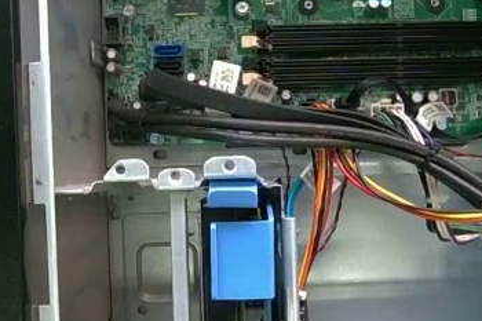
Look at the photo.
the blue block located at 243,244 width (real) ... 2.1 centimeters
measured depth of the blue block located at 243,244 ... 18.1 centimeters
